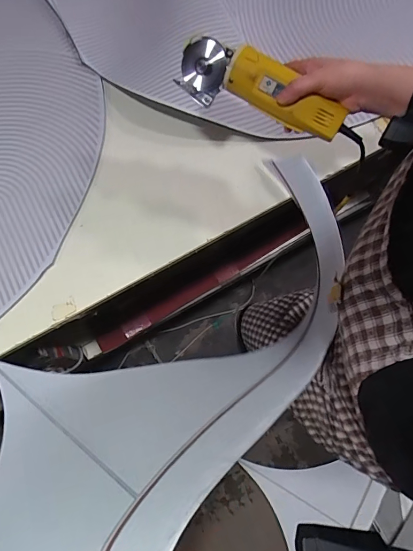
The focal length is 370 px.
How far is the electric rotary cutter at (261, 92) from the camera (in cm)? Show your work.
Edges: (173, 79), (364, 146)
Real span parallel to the image plane ≈ 27.5 cm
Apparent span = sqrt((364 - 173)^2 + (146 - 79)^2) = 202 px
Distance = focal length * real span / apparent span = 370 * 27.5 / 202 = 50.4 cm
